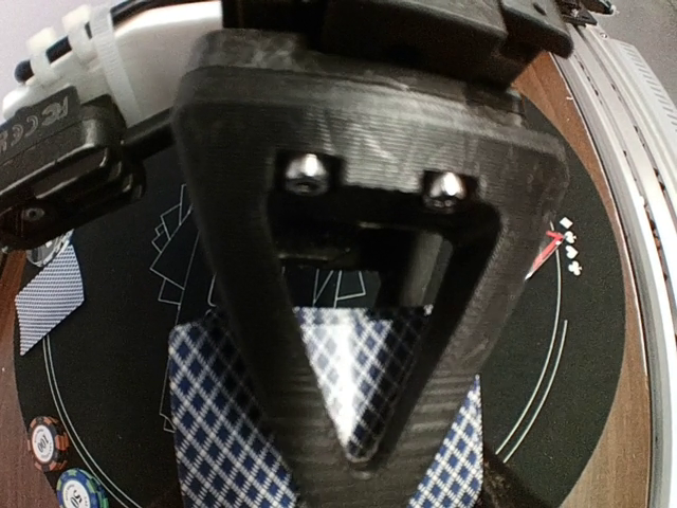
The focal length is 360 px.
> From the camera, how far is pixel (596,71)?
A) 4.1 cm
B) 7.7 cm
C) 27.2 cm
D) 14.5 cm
C
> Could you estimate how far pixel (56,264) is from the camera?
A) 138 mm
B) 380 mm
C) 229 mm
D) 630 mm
C
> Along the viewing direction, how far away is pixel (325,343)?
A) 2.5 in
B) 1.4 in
A
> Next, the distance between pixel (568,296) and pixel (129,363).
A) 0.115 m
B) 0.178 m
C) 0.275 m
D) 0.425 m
C
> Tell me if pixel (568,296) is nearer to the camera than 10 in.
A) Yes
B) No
A
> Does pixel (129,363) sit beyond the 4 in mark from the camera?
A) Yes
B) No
A
